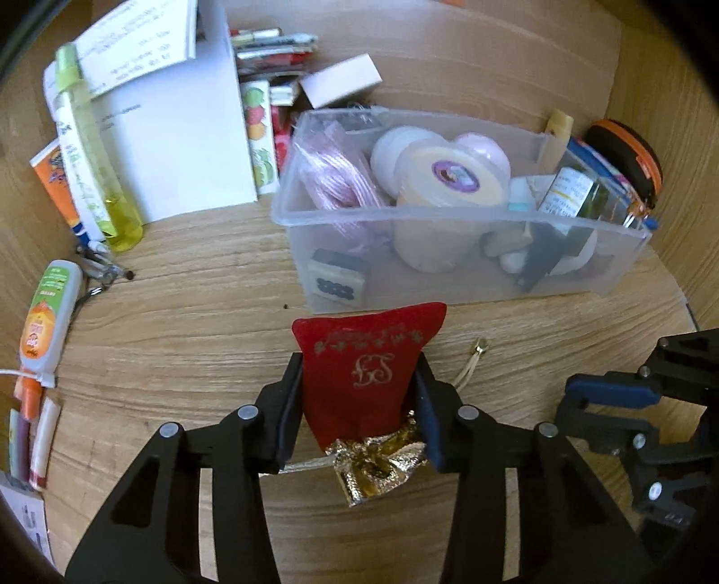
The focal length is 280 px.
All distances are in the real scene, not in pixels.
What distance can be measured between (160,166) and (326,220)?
205 millimetres

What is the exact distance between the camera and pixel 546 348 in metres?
0.148

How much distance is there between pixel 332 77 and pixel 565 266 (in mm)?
248

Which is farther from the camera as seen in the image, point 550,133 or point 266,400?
point 550,133

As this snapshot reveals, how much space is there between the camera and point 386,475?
8.2cm

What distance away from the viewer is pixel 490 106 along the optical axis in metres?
0.289

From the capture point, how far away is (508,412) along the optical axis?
124 millimetres

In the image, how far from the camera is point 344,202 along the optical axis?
0.140 metres

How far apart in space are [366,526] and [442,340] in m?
0.109

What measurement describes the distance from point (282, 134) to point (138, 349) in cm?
20.6

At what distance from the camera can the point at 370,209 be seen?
0.340ft

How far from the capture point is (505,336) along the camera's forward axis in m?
0.154

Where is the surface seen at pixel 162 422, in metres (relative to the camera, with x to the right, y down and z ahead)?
(-0.109, 0.073, 0.111)

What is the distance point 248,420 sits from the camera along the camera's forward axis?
0.072 meters

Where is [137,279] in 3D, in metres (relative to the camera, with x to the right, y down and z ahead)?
(-0.182, -0.009, 0.173)

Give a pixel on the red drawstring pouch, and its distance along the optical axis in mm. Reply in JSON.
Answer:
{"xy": [364, 364], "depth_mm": 96}

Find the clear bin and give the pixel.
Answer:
(450, 269)

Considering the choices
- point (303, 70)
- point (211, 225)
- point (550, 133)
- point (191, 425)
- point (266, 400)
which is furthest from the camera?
point (550, 133)
